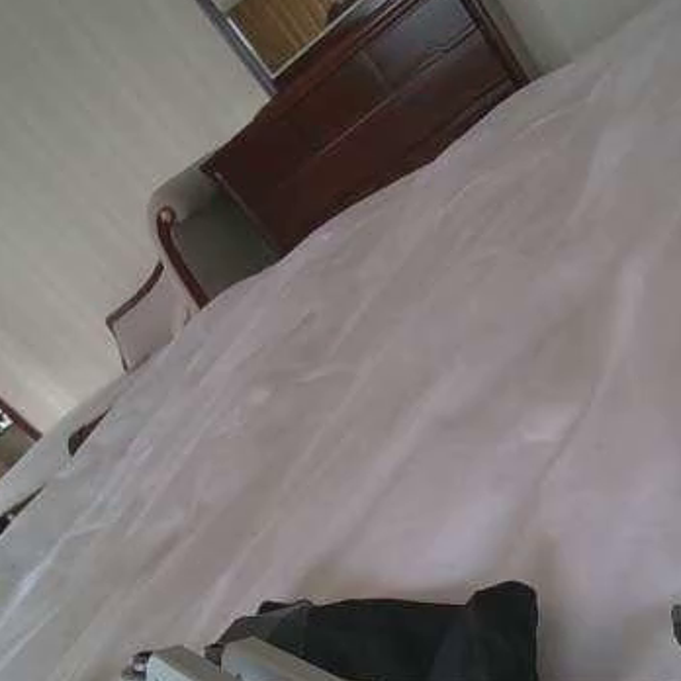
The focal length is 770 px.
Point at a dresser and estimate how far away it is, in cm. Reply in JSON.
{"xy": [380, 96], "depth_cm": 262.6}
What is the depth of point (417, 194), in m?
1.048
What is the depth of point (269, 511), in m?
0.502
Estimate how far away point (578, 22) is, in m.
2.862
